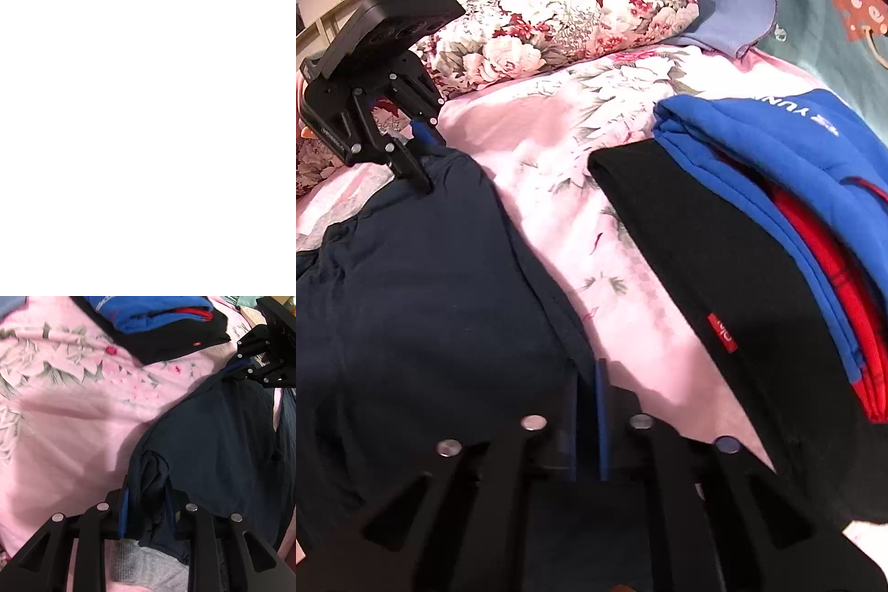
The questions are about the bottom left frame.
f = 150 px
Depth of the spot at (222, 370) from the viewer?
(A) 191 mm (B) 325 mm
A
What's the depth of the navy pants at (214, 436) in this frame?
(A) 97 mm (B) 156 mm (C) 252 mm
B
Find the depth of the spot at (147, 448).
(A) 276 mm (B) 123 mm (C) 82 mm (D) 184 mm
B
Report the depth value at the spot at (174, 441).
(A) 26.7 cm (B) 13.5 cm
B
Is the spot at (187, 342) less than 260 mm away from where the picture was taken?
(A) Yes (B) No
A
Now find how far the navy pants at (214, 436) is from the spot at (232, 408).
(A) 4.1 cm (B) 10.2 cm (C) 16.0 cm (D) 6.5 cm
D
